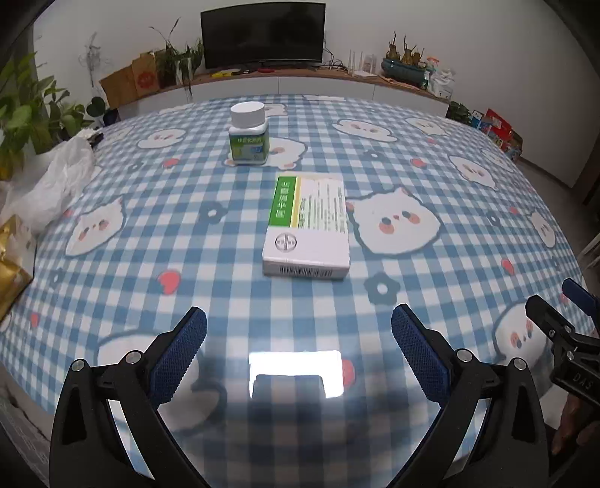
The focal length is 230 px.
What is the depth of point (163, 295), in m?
0.157
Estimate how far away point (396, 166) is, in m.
0.269
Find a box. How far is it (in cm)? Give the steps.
Location: (307, 231)
Endpoints: (268, 224), (347, 226)
Size in the image = √((347 - 268)² + (226 - 224)²) = 79 px
Physical size ≈ 6.0 cm
Depth = focal length × physical size / size in the image = 230 × 6.0 / 79 = 17.5 cm
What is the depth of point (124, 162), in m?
0.276
